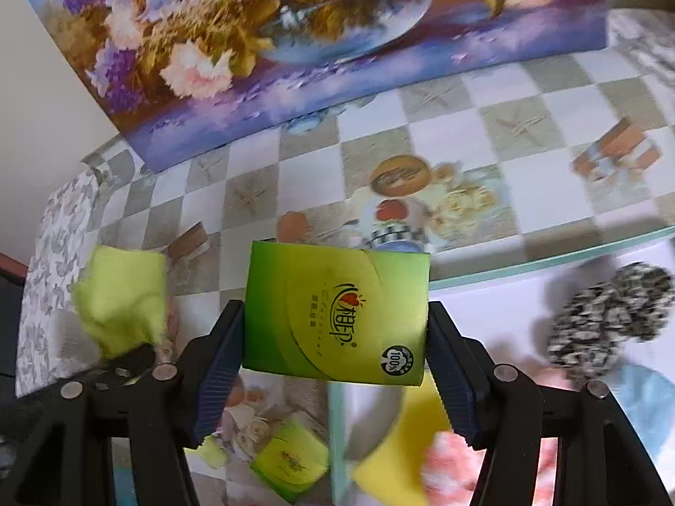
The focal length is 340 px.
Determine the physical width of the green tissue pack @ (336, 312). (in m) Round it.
0.06 meters

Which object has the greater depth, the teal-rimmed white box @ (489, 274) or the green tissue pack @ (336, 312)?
The teal-rimmed white box

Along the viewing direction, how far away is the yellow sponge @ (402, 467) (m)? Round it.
0.16 meters

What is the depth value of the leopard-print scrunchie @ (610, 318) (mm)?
147 millimeters

